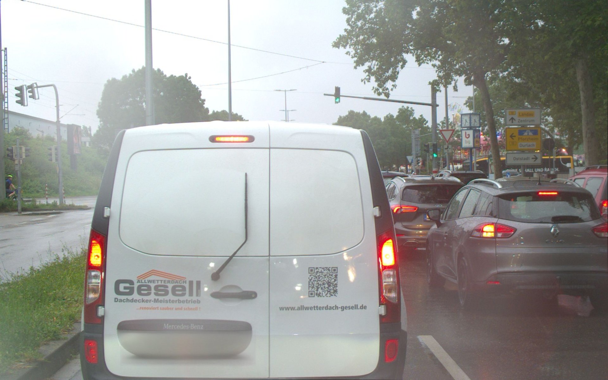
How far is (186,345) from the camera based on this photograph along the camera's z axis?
5459 mm

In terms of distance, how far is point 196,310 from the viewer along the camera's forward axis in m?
5.48

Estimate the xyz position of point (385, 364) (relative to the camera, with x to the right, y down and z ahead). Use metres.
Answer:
(0.43, 0.90, 5.50)

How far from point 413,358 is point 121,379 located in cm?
148

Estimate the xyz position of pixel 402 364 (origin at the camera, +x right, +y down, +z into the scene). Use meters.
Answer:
(0.51, 0.90, 5.49)

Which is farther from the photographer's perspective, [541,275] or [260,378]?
[541,275]

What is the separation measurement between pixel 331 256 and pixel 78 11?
1761 mm

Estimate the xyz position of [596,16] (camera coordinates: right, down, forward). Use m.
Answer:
(7.80, -4.45, 28.74)

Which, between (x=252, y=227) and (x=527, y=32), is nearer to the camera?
(x=252, y=227)

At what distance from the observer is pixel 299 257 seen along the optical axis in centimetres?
548

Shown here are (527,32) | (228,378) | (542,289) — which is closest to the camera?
(228,378)

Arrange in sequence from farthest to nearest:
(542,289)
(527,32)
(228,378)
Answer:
(527,32)
(542,289)
(228,378)

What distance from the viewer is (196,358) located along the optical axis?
5.46 m

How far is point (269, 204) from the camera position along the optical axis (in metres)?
5.49

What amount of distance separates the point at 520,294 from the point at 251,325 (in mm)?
6743

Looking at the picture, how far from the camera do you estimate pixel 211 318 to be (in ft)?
18.0

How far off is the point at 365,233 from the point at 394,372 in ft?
2.35

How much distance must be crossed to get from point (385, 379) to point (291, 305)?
0.61 metres

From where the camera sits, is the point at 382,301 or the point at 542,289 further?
the point at 542,289

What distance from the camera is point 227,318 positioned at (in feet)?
18.0

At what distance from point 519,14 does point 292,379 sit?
3399cm

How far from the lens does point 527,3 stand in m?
37.3

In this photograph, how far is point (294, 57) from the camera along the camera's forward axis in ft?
18.0
